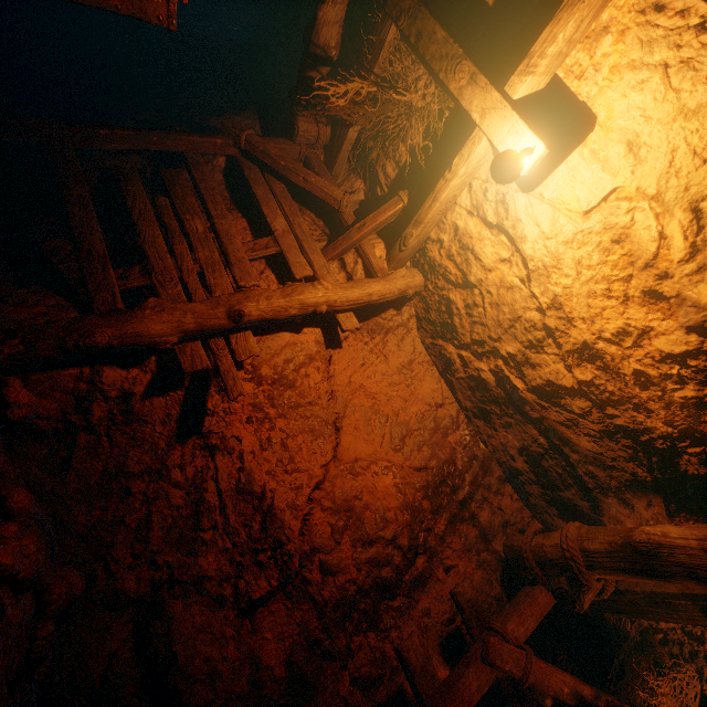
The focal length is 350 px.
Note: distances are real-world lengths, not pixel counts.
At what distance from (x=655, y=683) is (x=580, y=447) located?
194cm

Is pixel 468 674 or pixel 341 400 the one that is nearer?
pixel 468 674

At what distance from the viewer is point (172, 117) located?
5113 millimetres

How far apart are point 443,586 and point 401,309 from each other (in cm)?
335

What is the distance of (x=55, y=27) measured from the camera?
5.14 m

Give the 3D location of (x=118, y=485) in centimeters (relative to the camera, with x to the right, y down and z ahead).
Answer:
(-202, 114, 304)

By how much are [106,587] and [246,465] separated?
1.34 metres

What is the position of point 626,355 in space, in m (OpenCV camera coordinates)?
(2.32, 0.01, 3.01)

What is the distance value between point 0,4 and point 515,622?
376 inches

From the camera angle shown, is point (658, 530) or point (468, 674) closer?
point (658, 530)

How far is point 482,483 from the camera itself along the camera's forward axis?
14.5ft

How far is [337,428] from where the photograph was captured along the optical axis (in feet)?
13.5

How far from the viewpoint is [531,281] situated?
3584 millimetres

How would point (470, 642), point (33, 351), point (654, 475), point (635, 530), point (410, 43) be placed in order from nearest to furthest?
1. point (33, 351)
2. point (635, 530)
3. point (654, 475)
4. point (470, 642)
5. point (410, 43)

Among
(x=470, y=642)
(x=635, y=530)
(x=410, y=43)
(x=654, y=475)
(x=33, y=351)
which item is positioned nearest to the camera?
(x=33, y=351)

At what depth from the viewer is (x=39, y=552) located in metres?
2.09

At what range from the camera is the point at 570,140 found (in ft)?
10.2

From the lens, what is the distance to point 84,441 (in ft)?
9.89

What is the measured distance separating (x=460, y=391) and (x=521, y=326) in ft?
4.48

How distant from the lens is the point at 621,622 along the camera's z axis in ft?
11.6

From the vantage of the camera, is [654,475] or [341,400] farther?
[341,400]

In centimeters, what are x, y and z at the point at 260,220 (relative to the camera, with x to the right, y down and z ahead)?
(-128, -183, 486)

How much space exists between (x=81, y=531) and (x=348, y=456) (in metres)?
2.40
